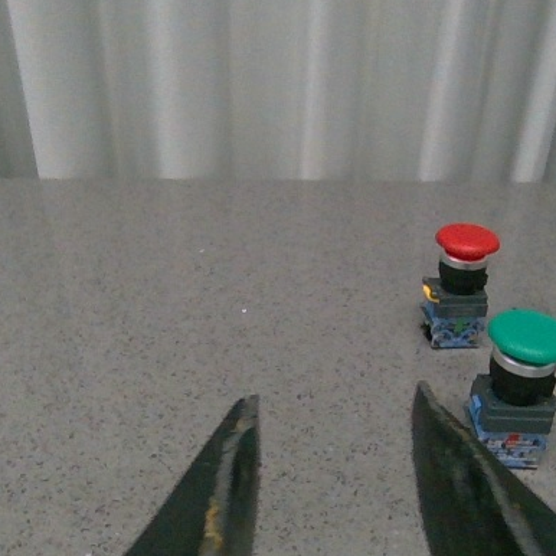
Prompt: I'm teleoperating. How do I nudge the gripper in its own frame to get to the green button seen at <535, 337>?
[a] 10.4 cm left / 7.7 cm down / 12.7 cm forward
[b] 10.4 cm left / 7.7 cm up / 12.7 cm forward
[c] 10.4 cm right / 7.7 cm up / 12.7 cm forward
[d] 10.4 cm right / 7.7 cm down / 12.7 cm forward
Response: d

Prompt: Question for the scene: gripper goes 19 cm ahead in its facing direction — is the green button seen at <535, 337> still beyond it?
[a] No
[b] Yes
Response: a

